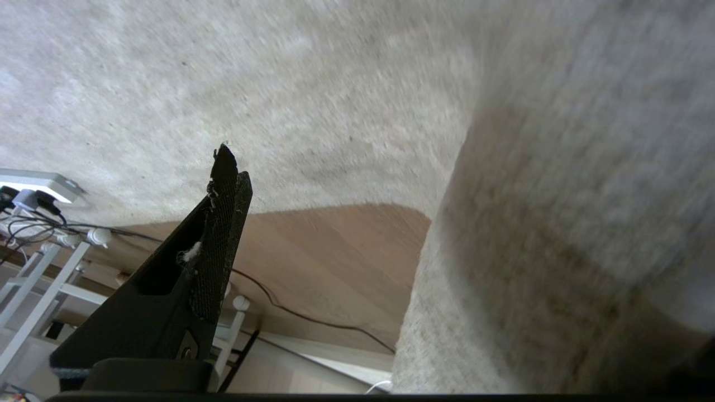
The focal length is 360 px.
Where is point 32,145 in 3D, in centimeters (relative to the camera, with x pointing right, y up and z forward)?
(-51.5, 9.5, 57.5)

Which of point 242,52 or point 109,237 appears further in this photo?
point 109,237

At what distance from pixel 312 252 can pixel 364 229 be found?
16.8cm

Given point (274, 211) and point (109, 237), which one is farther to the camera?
point (109, 237)

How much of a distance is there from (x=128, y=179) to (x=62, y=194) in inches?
6.82

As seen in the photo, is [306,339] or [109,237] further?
[306,339]

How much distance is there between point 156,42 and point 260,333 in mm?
1545

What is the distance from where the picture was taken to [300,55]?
0.948ft

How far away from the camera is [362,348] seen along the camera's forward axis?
1.287m

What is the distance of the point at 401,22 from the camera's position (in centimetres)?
24.2

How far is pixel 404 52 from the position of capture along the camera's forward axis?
0.261m

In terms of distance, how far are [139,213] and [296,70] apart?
56.9 centimetres

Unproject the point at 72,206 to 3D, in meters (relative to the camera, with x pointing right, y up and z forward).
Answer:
(-0.622, -0.001, 0.793)

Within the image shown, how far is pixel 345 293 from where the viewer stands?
2.621ft

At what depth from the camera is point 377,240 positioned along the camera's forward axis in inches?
21.13

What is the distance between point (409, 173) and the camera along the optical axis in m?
0.380

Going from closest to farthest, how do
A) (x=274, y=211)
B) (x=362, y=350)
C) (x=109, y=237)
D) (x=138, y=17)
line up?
(x=138, y=17) < (x=274, y=211) < (x=109, y=237) < (x=362, y=350)

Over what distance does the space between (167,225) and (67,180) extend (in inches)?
7.27

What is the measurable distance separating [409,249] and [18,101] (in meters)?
0.551

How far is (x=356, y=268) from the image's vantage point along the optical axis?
25.74 inches

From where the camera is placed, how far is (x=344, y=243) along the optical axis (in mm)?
578

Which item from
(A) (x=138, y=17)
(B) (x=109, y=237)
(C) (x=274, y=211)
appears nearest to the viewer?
(A) (x=138, y=17)

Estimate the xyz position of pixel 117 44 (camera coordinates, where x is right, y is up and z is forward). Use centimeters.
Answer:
(-22.0, 14.8, 33.3)
